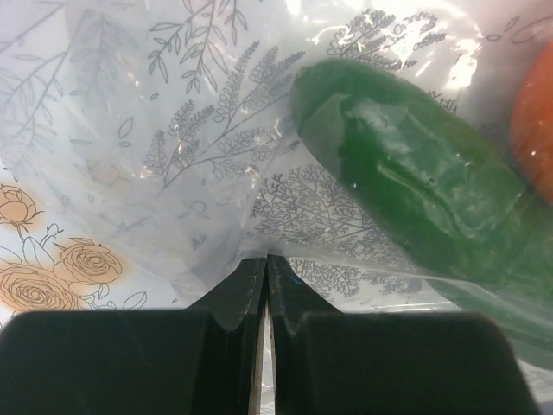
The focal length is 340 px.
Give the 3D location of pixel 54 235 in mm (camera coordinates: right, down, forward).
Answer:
(-94, 11, 146)

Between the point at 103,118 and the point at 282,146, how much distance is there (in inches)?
2.46

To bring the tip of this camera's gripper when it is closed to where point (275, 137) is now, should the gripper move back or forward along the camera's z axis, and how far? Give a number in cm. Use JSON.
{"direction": "back", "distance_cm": 3.0}

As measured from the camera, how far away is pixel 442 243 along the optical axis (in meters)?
0.101

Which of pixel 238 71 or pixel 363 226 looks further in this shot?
pixel 363 226

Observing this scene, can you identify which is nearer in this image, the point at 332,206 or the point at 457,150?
the point at 457,150

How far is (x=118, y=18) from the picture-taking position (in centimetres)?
9.7

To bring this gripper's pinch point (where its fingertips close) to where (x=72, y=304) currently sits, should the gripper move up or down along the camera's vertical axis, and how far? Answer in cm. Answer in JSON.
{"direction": "down", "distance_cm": 3.1}

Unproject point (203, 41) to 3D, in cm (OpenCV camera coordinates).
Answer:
(-2.0, -5.1, 10.1)

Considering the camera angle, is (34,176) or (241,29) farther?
(34,176)

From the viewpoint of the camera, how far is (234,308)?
79mm

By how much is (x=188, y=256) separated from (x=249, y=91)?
0.080m

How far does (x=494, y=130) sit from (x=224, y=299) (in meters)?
0.108

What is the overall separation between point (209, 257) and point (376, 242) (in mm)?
75

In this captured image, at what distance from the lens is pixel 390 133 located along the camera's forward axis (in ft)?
0.304

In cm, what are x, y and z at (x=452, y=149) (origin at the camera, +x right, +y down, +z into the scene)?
(5.0, -1.7, 9.2)

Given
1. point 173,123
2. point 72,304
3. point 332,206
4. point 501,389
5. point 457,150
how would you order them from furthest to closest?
point 72,304 → point 332,206 → point 173,123 → point 457,150 → point 501,389

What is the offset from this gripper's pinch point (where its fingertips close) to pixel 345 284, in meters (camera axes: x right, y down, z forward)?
(0.038, 0.017, 0.015)

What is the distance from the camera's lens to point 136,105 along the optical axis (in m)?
0.113

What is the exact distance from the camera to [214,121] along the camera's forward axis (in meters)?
0.116

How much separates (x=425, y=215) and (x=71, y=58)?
11.7cm

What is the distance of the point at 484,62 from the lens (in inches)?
4.10

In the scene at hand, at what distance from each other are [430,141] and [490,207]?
0.028 m

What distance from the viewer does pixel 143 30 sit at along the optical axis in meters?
0.099

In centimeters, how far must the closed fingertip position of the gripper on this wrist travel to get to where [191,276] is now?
4.0

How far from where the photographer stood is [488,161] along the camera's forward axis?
9.6 centimetres

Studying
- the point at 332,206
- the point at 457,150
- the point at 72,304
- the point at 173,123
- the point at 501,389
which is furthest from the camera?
the point at 72,304
